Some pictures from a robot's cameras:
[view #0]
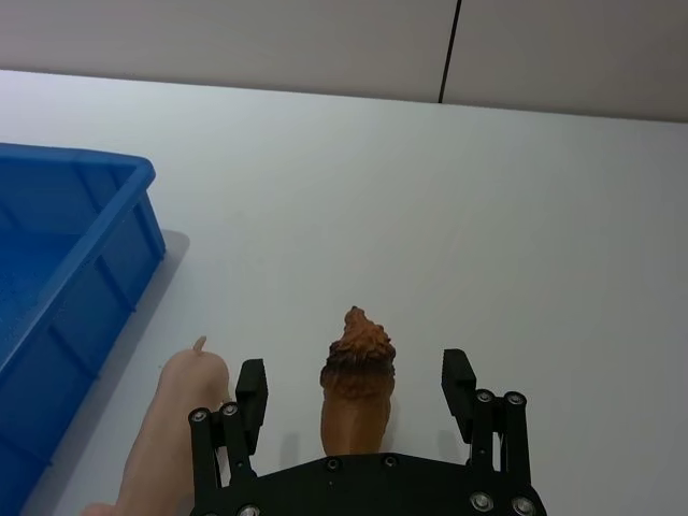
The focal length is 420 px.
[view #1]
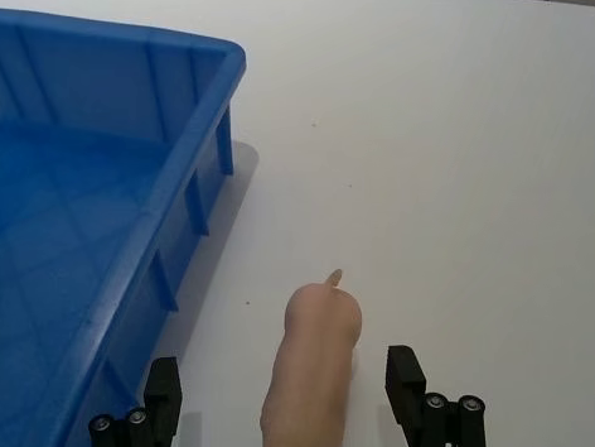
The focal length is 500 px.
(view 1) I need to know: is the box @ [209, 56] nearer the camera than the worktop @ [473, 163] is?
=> Yes
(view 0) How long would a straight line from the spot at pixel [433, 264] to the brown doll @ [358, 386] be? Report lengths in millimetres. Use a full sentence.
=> The segment joining the spot at pixel [433, 264] and the brown doll @ [358, 386] has a length of 160 mm.
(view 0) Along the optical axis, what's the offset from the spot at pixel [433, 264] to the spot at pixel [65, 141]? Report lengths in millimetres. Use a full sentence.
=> The front-to-back separation from the spot at pixel [433, 264] back to the spot at pixel [65, 141] is 96 mm.
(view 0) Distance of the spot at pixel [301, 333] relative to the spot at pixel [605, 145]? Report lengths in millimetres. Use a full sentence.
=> A string stretched from the spot at pixel [605, 145] to the spot at pixel [301, 333] would measure 364 mm.
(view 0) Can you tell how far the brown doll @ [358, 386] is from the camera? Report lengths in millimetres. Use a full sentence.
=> The brown doll @ [358, 386] has a depth from the camera of 173 mm.
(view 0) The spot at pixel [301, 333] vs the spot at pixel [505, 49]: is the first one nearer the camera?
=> Yes
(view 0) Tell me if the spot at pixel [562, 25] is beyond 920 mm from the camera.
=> No
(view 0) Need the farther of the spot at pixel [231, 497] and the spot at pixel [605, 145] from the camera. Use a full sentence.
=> Depth comparison of the spot at pixel [231, 497] and the spot at pixel [605, 145]: the farther is the spot at pixel [605, 145].
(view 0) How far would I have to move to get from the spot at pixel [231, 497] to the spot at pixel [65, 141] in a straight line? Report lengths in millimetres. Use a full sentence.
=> The spot at pixel [231, 497] and the spot at pixel [65, 141] are 426 mm apart.
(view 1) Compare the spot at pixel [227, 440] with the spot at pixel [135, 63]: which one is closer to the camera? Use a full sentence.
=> From the camera's viewpoint, the closer of the spot at pixel [227, 440] and the spot at pixel [135, 63] is the spot at pixel [227, 440].
